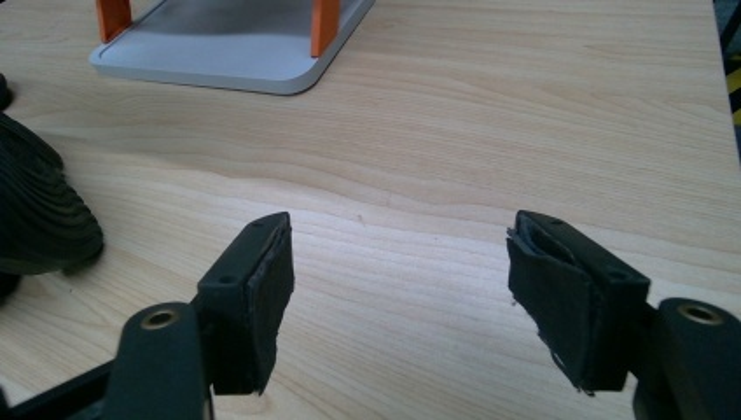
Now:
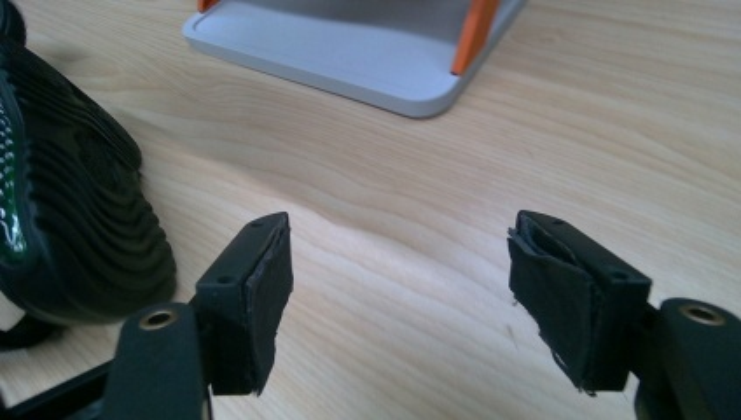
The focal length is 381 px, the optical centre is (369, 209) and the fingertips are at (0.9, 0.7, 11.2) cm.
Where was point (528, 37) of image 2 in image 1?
[374, 26]
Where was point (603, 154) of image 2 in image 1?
[427, 96]
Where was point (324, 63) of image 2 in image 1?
[212, 66]
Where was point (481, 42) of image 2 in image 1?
[334, 32]
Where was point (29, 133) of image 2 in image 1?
out of view
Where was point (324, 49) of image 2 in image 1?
[212, 56]
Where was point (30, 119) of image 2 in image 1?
out of view
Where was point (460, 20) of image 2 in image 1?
[309, 17]
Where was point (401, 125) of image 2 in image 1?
[278, 102]
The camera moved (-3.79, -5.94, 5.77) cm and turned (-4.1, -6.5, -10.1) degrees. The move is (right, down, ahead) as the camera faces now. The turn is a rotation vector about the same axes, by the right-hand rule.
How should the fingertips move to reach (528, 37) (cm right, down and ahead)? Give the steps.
In image 1: (374, 26)
Lens distortion: small
Without the rotation = (374, 26) rotated by (4.1, 6.5, 10.1) degrees = (455, -4)
Parallax in x = 455 − 528 = -73 px
Pixels from centre = 455 − 369 = 86 px
Depth = (focal length × move right − pixels from centre × move ahead) / parallax = (381 × (-3.79) − 86 × 5.77) / (-73) = (-1443.99 − 496.22) / (-73) = -1940.21 / (-73) = 26.6 cm
Right of the camera = (x − centre x) × depth / focal length = (528 − 369) × 26.6 / 381 = 11.1 cm
Down from the camera = (y − centre y) × depth / focal length = (37 − 209) × 26.6 / 381 = -12.0 cm
Offset = (right, down, depth) − fingertips = (11.1, -12.0, 26.6) − (0.9, 0.7, 11.2) = (10.2, -12.7, 15.4) cm
Between the fingers? no
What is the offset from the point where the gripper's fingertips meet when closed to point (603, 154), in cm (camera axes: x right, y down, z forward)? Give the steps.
In image 1: (427, 96)
Lens distortion: small
Without the rotation = (427, 96) rotated by (4.1, 6.5, 10.1) degrees = (497, 79)
Parallax in x = 497 − 603 = -106 px
Pixels from centre = 497 − 369 = 128 px
Depth = (focal length × move right − pixels from centre × move ahead) / parallax = (381 × (-3.79) − 128 × 5.77) / (-106) = (-1443.99 − 738.56) / (-106) = -2182.55 / (-106) = 20.6 cm
Right of the camera ≈ 12.8 cm
Down from the camera ≈ -3.0 cm
Offset = (right, down, depth) − fingertips = (12.8, -3.0, 20.6) − (0.9, 0.7, 11.2) = (11.9, -3.7, 9.4) cm
Between the fingers? no
